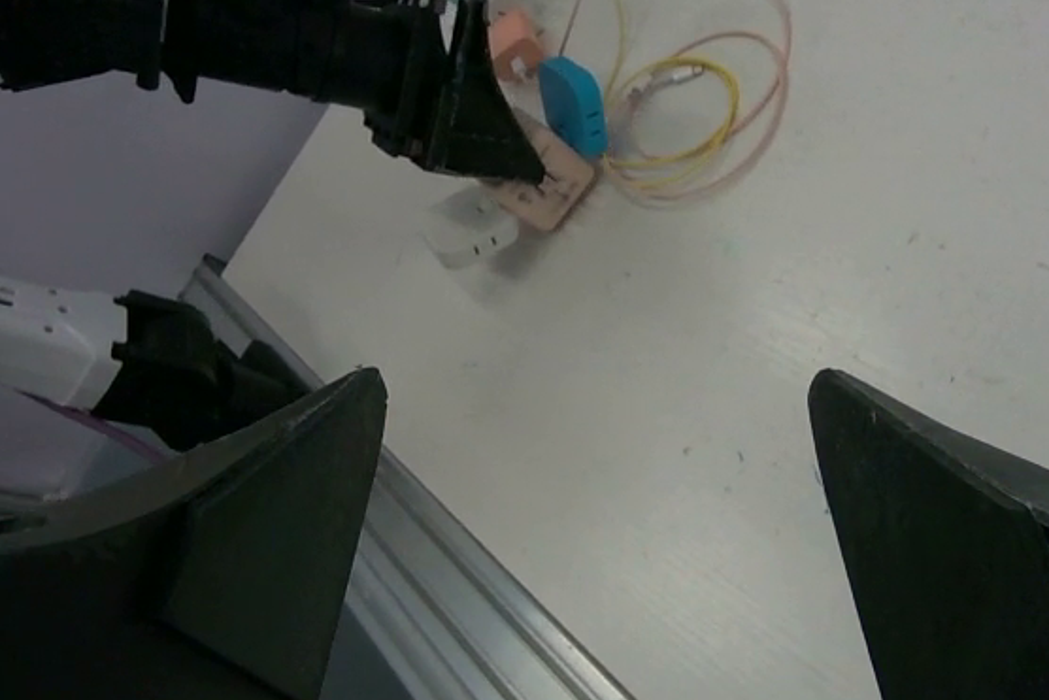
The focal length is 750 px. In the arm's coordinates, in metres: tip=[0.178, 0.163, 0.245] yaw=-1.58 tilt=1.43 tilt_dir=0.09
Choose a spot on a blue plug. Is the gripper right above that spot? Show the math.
Blue plug: pixel (574, 104)
Going straight down, the gripper lands at: (903, 560)
Error right in the picture: about -0.130 m
Error up in the picture: about 0.278 m
Picture right, in the arm's axes = (cos(yaw), sin(yaw)) = (cos(-1.58), sin(-1.58)) = (-0.009, -1.000)
Picture up, in the arm's axes = (-sin(yaw), cos(yaw)) = (1.000, -0.009)
Move = error right * picture right + error up * picture up = -0.130 * (-0.009, -1.000) + 0.278 * (1.000, -0.009) = (0.279, 0.127) m
Goal = tip + move = (0.178, 0.163) + (0.279, 0.127) = (0.457, 0.290) m
Length of the move = sqrt(0.279^2 + 0.127^2) = 0.307 m
Lined up (within 0.02 m)? 0.307 >= 0.02, so no
